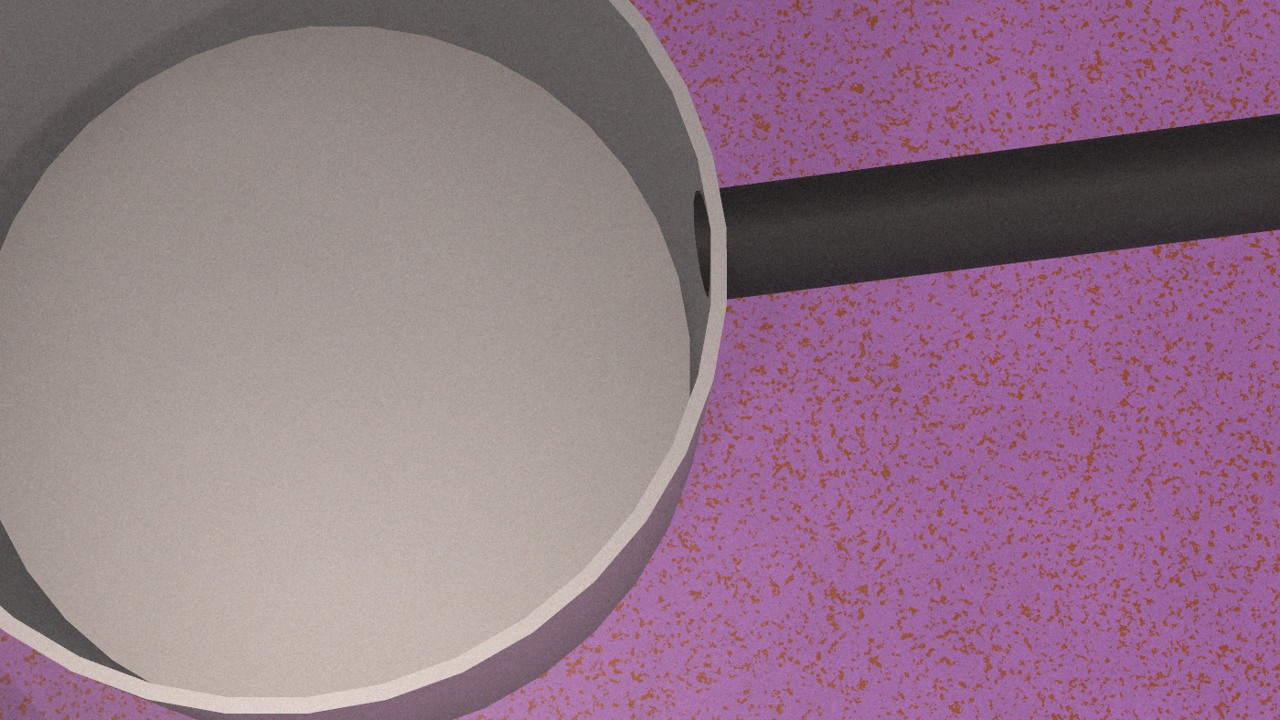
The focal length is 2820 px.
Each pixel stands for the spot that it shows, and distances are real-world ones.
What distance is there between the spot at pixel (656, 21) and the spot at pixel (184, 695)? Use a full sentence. Going straight from the spot at pixel (656, 21) to the spot at pixel (184, 695) covers 8.2 in.
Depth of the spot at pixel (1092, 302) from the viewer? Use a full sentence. Measured from the camera, the spot at pixel (1092, 302) is 24.8 in away.
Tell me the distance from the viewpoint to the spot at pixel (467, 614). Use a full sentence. Along the camera's viewing axis, the spot at pixel (467, 614) is 24.1 in out.
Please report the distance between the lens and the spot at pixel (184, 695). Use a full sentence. The image puts the spot at pixel (184, 695) at a depth of 20.3 in.
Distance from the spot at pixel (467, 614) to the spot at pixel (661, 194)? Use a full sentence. The real-world distance between the spot at pixel (661, 194) and the spot at pixel (467, 614) is approximately 3.9 in.
